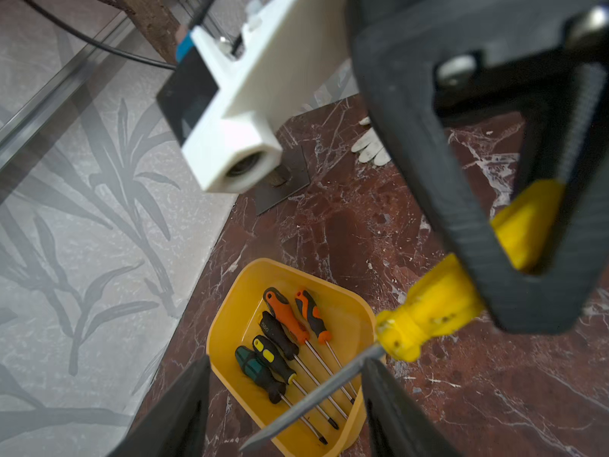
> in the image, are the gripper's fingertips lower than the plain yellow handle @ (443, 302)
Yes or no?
Yes.
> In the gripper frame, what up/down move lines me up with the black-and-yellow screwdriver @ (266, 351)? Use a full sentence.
The up/down offset of the black-and-yellow screwdriver @ (266, 351) from the tool axis, in the gripper's own frame, is 22.3 cm down.
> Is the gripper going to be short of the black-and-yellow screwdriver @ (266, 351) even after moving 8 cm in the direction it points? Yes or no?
Yes
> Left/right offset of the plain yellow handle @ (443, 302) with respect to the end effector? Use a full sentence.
Centering the tool tip on the plain yellow handle @ (443, 302) calls for a sideways translation of 4.8 cm to the right.
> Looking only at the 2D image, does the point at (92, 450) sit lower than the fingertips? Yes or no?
Yes.
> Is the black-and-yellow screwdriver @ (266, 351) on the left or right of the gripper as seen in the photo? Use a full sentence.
From the hand's current position, the black-and-yellow screwdriver @ (266, 351) is to the left.
